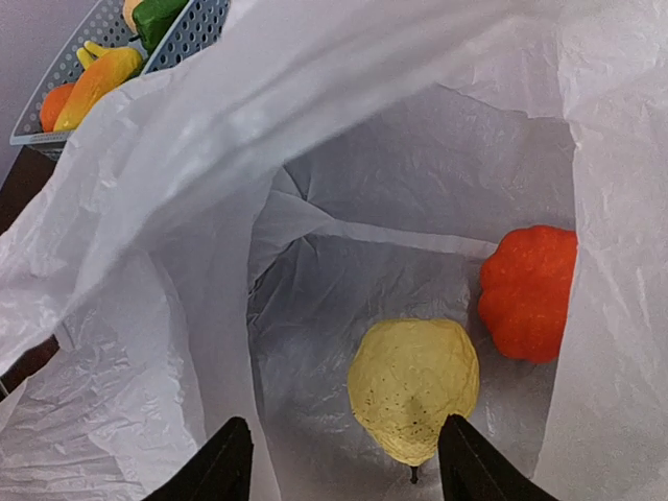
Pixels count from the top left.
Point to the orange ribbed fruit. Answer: column 529, row 292
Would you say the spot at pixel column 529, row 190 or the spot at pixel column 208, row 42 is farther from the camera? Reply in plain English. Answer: It's the spot at pixel column 208, row 42.
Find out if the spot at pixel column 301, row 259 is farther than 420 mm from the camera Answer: no
